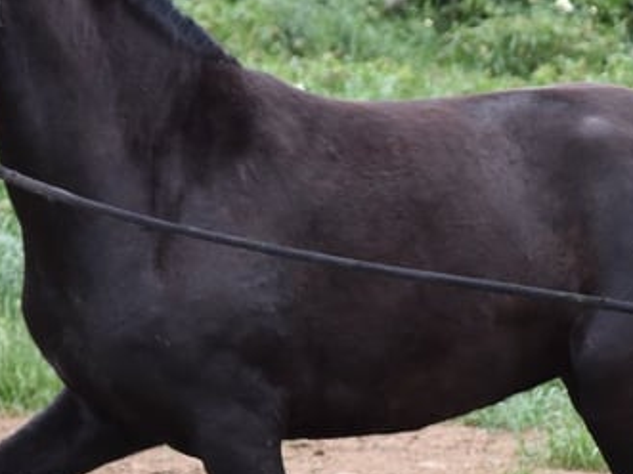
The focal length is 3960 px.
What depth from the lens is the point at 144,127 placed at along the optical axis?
866cm

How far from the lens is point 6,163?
344 inches

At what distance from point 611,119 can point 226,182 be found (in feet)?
3.32

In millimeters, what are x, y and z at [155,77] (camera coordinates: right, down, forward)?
(-353, -351, 8706)

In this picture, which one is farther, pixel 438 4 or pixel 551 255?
pixel 438 4

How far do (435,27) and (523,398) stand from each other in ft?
33.6

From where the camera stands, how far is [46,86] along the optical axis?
8.55 m

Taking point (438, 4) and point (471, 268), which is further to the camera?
point (438, 4)

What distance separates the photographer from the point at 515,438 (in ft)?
51.3

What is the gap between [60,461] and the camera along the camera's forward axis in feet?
29.6

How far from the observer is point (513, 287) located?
7.82 m

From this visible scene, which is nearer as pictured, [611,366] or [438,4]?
[611,366]

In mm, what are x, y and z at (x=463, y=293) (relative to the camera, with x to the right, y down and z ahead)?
(328, 126, 8812)

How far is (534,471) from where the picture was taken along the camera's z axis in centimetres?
1459

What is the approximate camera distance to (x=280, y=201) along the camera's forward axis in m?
8.67

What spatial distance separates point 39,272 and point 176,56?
575 mm

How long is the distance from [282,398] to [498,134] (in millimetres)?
900

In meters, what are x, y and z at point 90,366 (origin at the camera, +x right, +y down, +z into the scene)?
(-0.48, 0.27, 8.42)

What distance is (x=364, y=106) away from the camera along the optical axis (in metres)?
9.21

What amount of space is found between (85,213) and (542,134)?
4.03ft

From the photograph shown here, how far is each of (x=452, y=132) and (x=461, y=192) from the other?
0.21m
